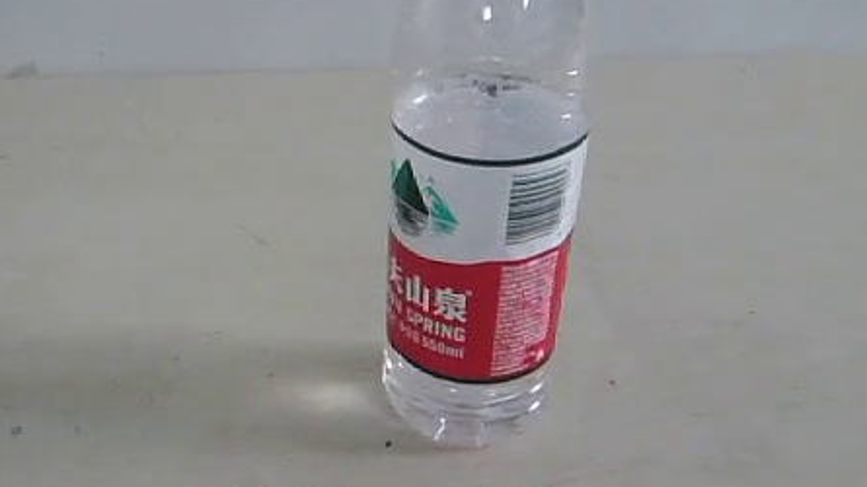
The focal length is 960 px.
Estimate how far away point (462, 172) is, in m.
0.304
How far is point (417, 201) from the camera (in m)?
0.318
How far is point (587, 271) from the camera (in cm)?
45.7
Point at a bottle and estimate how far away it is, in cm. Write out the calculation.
Location: (491, 129)
Opposite edges: (393, 157), (583, 164)
Apparent size = sqrt((583 - 393)^2 + (164 - 157)^2) = 190 px
Real size ≈ 6.2 cm
Depth = focal length * real size / apparent size = 960 * 6.2 / 190 = 31.3 cm
